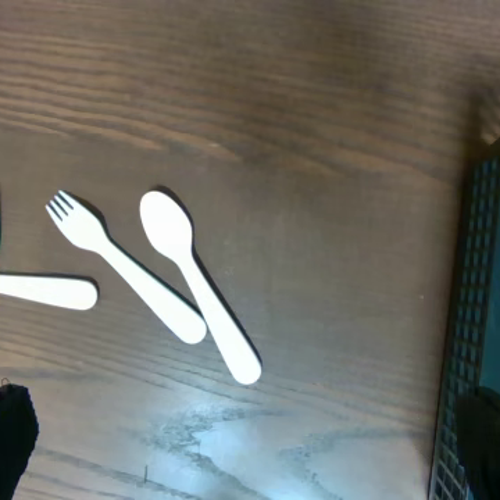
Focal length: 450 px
would 600 mm of forward travel leave the gripper short of the fork @ x=78, y=222
(Y/N) -> N
The distance from the gripper fingertips to the white spoon @ x=165, y=221 is what? Answer in a sentence. -> The gap is 262 mm.
Must the jaws be moved left so they line up with the fork @ x=78, y=222? (Y/N) -> Y
